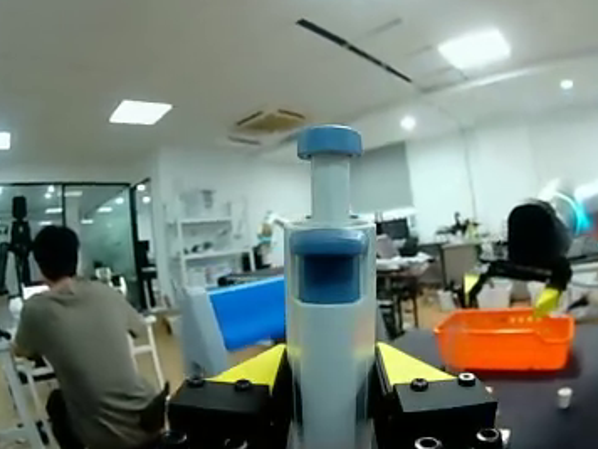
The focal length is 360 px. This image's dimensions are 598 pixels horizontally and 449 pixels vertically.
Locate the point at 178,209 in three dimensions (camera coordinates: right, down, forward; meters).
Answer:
(-1.674, -0.201, 4.780)

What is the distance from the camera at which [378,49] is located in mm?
2861

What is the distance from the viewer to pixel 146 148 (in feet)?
16.17

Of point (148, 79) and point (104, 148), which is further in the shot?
point (104, 148)

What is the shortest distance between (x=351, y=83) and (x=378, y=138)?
2.17m

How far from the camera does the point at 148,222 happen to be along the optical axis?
18.752ft

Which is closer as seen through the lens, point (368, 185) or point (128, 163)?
point (128, 163)

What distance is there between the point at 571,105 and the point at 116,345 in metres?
5.75

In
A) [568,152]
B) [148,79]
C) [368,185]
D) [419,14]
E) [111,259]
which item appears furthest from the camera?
[368,185]

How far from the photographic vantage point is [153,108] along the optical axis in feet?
11.52

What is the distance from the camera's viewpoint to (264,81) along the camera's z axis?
3.34 meters

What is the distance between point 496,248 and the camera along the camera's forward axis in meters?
3.68

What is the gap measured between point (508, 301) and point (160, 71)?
4.08 m

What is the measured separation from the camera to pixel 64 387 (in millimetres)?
971

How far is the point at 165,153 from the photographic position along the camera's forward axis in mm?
4848

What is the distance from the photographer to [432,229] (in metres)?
5.59

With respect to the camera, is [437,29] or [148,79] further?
[148,79]

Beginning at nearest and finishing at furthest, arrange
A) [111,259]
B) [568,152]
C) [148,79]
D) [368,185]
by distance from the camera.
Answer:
[148,79]
[568,152]
[111,259]
[368,185]

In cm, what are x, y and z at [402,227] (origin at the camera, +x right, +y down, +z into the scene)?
(172.7, 6.3, 582.0)

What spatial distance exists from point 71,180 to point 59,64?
3.29m

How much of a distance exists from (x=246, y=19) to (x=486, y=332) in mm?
2476

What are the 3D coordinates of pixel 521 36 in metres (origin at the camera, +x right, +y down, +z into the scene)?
(2.017, -1.736, 2.478)

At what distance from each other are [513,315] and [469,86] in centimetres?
366.8
